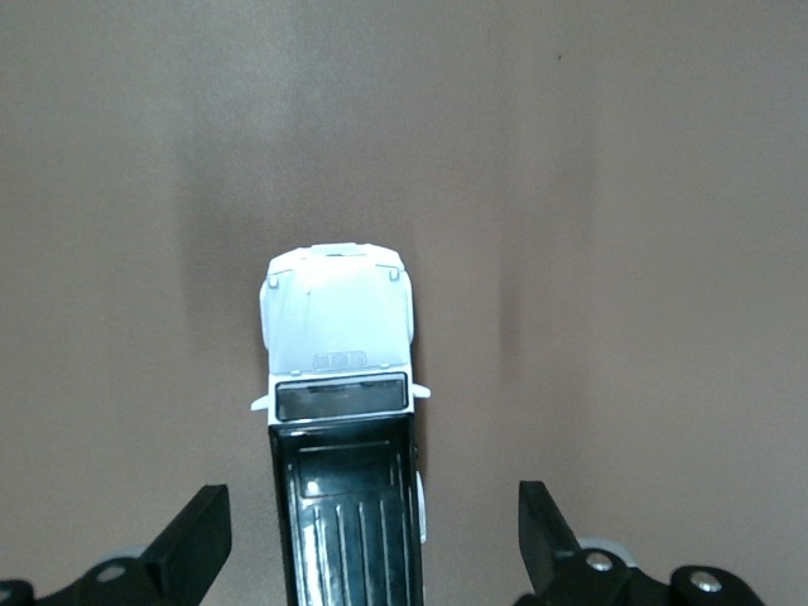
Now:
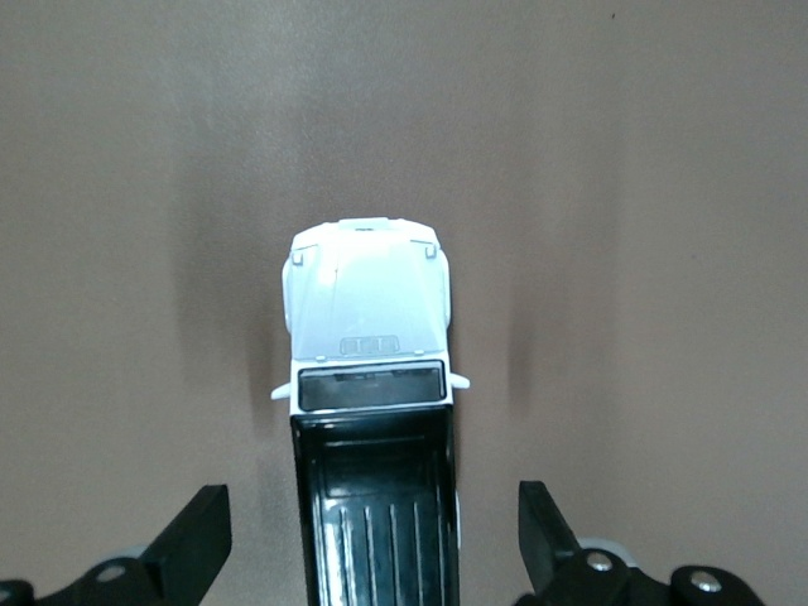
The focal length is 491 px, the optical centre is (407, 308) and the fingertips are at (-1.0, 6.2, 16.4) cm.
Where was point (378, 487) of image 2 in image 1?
[348, 487]
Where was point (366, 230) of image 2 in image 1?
[336, 255]
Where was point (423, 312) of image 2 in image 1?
[388, 329]
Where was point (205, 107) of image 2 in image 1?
[186, 141]
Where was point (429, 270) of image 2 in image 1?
[393, 291]
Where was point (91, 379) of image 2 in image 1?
[80, 393]
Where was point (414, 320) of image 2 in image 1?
[380, 336]
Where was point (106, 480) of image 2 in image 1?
[96, 486]
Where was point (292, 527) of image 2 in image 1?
[272, 525]
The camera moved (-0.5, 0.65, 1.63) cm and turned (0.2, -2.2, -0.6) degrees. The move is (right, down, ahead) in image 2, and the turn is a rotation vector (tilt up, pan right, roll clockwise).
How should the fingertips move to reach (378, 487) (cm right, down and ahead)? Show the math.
In image 1: (348, 487)
Lens distortion: small
Without the rotation = (348, 487) rotated by (-0.2, 2.2, 0.6) degrees = (365, 488)
Shift in x = 365 − 378 = -13 px
Pixels from centre = 365 − 407 = -42 px
Depth = (focal length × move right − pixels from centre × move ahead) ÷ shift = (491 × (-0.5) − (-42) × 1.63) ÷ (-13) = (-245.5 − (-68.46)) ÷ (-13) = -177.04 ÷ (-13) = 13.6 cm
Right of the camera = (x − centre x) × depth ÷ focal length = (378 − 407) × 13.6 ÷ 491 = -0.8 cm
Down from the camera = (y − centre y) × depth ÷ focal length = (487 − 308) × 13.6 ÷ 491 = 5.0 cm
From the fingertips = (right, down, depth) − fingertips = (-0.8, 5.0, 13.6) − (-1.0, 6.2, 16.4) = (0.2, -1.2, -2.8) cm
Is that point where the fingertips would close? maybe
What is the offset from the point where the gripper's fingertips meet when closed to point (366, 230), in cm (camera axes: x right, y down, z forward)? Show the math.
In image 1: (336, 255)
Lens distortion: small
Without the rotation = (336, 255) rotated by (-0.2, 2.2, 0.6) degrees = (356, 256)
Shift in y = 256 − 230 = 26 px
Pixels from centre = 256 − 308 = -52 px
Depth = (focal length × move down − pixels from centre × move ahead) ÷ shift = (491 × 0.65 − (-52) × 1.63) ÷ 26 = (319.15 − (-84.76)) ÷ 26 = 403.91 ÷ 26 = 15.5 cm
Right of the camera = (x − centre x) × depth ÷ focal length = (366 − 407) × 15.5 ÷ 491 = -1.3 cm
Down from the camera = (y − centre y) × depth ÷ focal length = (230 − 308) × 15.5 ÷ 491 = -2.5 cm
From the fingertips = (right, down, depth) − fingertips = (-1.3, -2.5, 15.5) − (-1.0, 6.2, 16.4) = (-0.3, -8.7, -0.9) cm
Is that point where the fingertips would close? no
